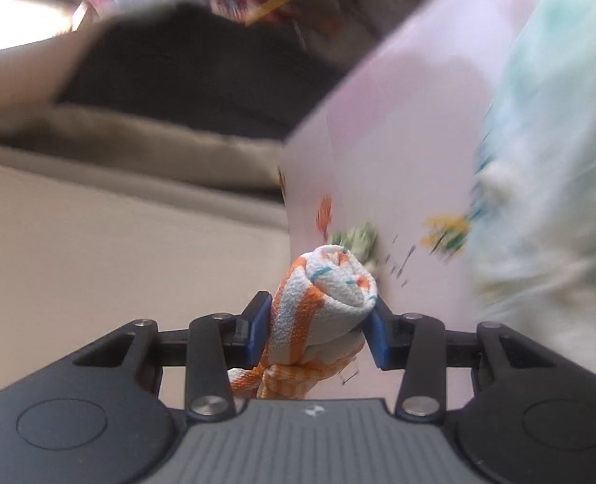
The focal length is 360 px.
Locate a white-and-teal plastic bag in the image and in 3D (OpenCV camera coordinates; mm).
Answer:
[588, 173], at (114, -25, 106)

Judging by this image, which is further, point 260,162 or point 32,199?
point 260,162

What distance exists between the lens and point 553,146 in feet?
0.388

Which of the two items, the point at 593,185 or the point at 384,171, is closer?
the point at 593,185

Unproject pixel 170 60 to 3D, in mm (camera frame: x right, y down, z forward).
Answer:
(-240, -329, 576)

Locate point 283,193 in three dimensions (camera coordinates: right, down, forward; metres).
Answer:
(-0.022, -0.074, 0.556)

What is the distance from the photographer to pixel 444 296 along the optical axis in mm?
279

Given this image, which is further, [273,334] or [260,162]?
[260,162]

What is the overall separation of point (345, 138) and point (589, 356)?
14.50 inches

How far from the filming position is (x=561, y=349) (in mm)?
123

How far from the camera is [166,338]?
0.092 meters

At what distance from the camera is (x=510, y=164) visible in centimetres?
14.9

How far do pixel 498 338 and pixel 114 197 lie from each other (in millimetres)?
453

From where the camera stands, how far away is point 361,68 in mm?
410

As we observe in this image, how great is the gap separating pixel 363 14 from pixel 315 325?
4.354 ft

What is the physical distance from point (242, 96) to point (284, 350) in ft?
2.028

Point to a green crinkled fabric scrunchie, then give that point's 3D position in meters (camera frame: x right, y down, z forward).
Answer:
[357,238], at (0.064, -0.004, 0.386)

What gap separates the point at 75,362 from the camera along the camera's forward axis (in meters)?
0.068

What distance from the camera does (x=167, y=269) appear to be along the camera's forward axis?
0.434 m
